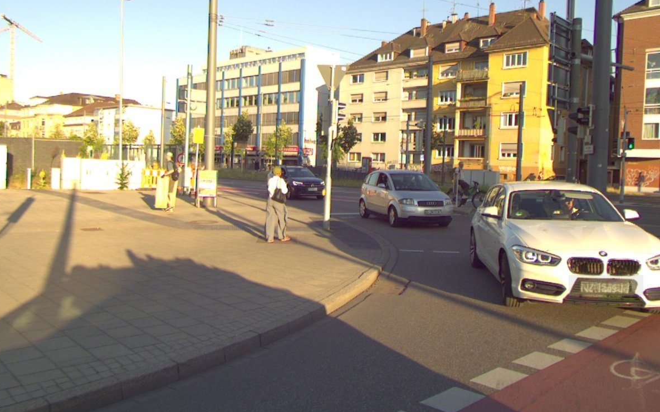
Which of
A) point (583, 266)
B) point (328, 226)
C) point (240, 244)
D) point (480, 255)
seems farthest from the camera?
point (328, 226)

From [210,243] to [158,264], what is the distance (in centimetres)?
266

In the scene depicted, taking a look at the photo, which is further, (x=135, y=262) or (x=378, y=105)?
(x=378, y=105)

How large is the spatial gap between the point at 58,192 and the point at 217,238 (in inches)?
482

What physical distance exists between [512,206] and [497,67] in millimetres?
59484

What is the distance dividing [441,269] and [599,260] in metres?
3.00

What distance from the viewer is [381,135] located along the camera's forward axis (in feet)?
256

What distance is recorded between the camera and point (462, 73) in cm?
6677

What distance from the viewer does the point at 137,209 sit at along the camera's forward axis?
16.4m

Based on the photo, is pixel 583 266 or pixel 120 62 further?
pixel 120 62

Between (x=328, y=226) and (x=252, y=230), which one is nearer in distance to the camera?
(x=252, y=230)

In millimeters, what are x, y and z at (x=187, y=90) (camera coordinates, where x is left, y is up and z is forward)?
(6358, 4984, 24084)

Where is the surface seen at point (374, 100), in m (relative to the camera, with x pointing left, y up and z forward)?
(-6.19, 14.37, 78.14)

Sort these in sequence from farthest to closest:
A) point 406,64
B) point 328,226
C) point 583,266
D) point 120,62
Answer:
point 406,64 → point 120,62 → point 328,226 → point 583,266

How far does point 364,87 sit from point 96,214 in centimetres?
6757

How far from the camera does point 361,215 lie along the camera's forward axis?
58.3 ft

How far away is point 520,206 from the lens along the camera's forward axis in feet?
30.8

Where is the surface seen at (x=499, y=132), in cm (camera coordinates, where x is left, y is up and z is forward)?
(-1901, 803, 6417)

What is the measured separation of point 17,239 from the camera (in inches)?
402

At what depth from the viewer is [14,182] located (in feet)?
75.8

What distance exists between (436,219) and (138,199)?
35.8 feet

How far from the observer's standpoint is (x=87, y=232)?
1169 centimetres

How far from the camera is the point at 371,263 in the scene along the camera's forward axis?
9.20 m
